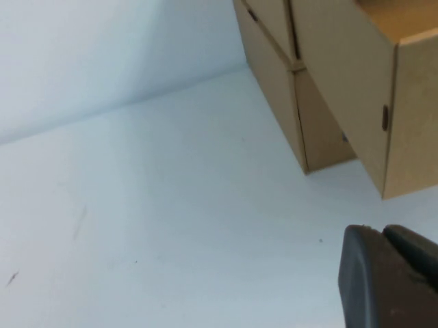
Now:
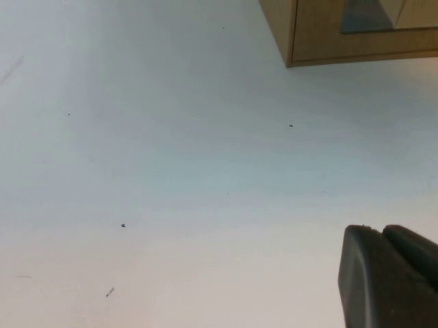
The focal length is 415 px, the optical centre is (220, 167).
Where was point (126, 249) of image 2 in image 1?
out of view
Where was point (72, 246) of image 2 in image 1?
out of view
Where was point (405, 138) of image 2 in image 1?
hidden
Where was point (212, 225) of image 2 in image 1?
out of view
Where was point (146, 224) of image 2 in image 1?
out of view
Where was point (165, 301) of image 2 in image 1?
out of view
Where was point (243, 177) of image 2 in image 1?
out of view
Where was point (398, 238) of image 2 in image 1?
on the gripper
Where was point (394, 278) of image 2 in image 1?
on the gripper
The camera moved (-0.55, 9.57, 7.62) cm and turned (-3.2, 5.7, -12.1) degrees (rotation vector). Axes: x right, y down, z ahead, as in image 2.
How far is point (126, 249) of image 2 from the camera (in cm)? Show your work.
Match in image 1: out of view, so can't triangulate
Depth by eye ≈ 18.2 cm
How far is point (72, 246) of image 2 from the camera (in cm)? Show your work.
Match in image 1: out of view, so can't triangulate
Depth by eye ≈ 18.4 cm
